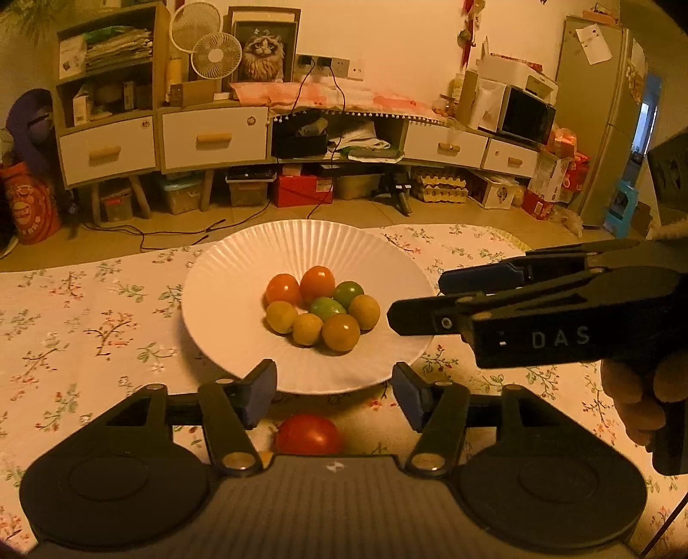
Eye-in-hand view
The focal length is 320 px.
The white plate at <223, 311> sits, compared with the round fruit at <340, 333>, to the left in the photo.
From the camera's view, relative to the white plate at <223, 311>, the floral cloth at <91, 333> is on the left.
